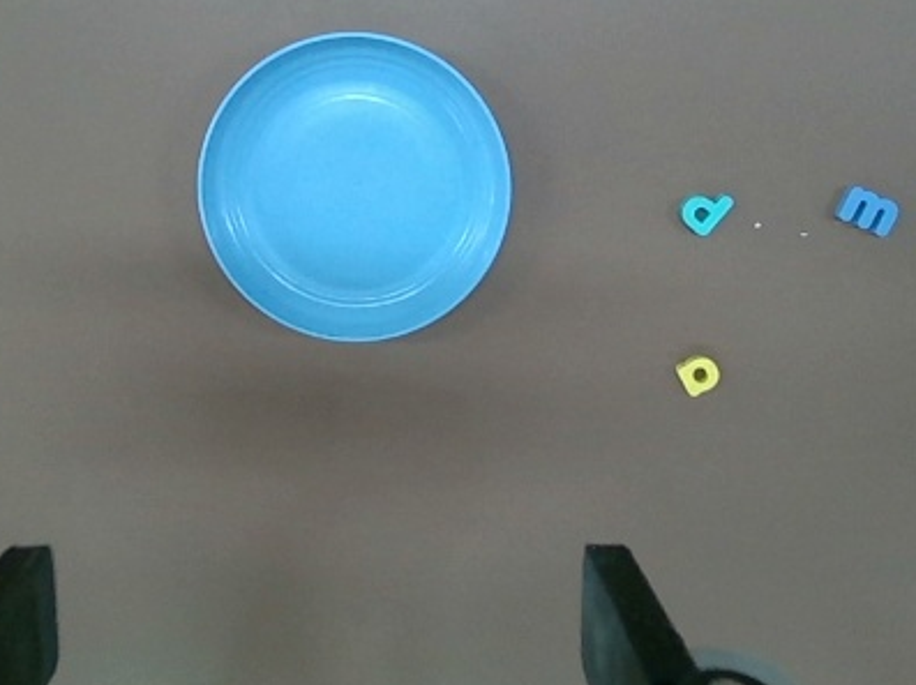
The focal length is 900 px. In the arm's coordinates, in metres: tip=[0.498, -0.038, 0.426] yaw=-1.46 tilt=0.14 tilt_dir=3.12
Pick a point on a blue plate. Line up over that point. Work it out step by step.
Blue plate: at (354, 185)
Going straight down, the gripper lands at: (373, 176)
Offset right in the image ≈ -0.014 m
Offset up in the image ≈ -0.006 m
Image right, in the arm's axes = (cos(yaw), sin(yaw)) = (cos(-1.46), sin(-1.46)) = (0.111, -0.994)
Image up, in the arm's axes = (-sin(yaw), cos(yaw)) = (0.994, 0.111)
Move = offset right · image right + offset up · image up = -0.014 · (0.111, -0.994) + (-0.006) · (0.994, 0.111) = (-0.008, 0.013) m
Target = tip + move = (0.498, -0.038) + (-0.008, 0.013) = (0.490, -0.025) m
Distance to move = √((-0.008)² + 0.013²) = 0.015 m
Lined up before moving (within 0.02 m)? 0.015 < 0.02, so yes
